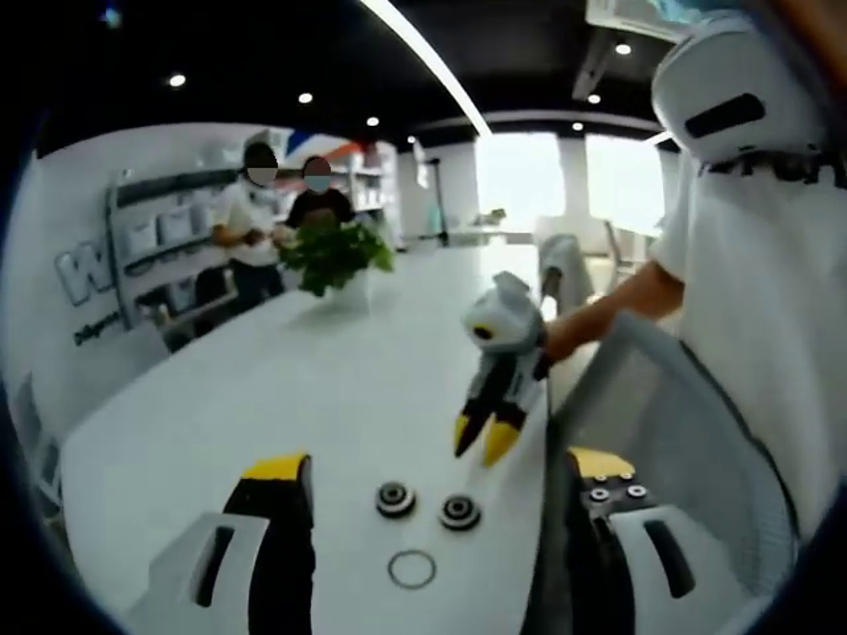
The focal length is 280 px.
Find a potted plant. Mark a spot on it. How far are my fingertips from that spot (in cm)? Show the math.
Where the fingertips would meet: pixel (439, 456), depth ≈ 11.6 cm
Potted plant: pixel (334, 258), depth ≈ 80.2 cm
Ahead = object depth - fingertip depth = 80.2 - 11.6 = 68.6 cm
Right of the fingertips ≈ -29.9 cm
Down from the fingertips ≈ -25.8 cm
Distance = √(ahead² + right² + down²) = √(68.6² + (-29.9)² + (-25.8)²) = 79.2 cm
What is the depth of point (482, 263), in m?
1.357
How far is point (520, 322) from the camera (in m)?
0.273
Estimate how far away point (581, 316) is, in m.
0.330
